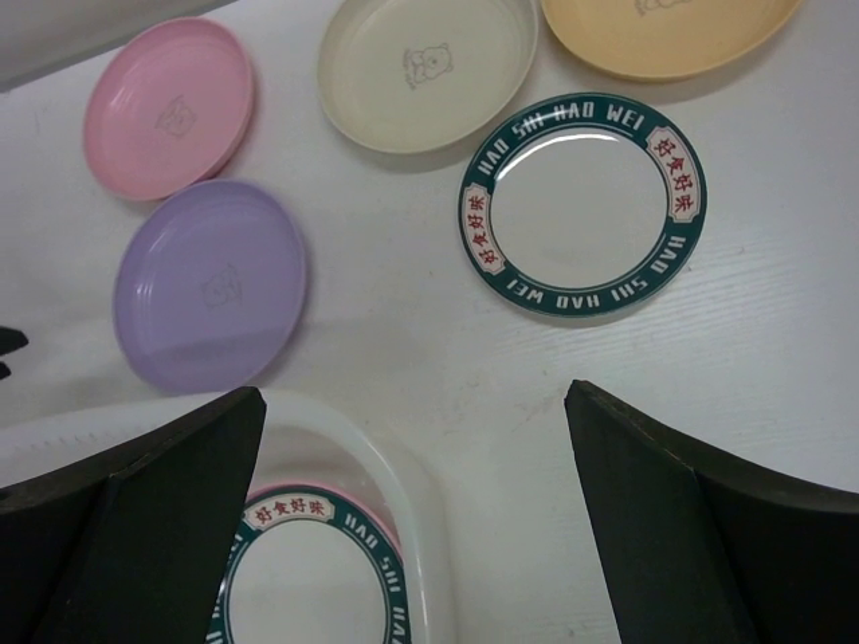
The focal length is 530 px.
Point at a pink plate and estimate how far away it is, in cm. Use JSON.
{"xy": [171, 103], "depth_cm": 54.3}
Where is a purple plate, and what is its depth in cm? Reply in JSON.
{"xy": [212, 271], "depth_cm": 49.2}
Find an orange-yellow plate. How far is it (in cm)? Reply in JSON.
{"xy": [658, 40], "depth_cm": 41.7}
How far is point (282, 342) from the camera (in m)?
0.445
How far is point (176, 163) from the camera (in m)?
0.524
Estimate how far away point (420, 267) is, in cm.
43.9
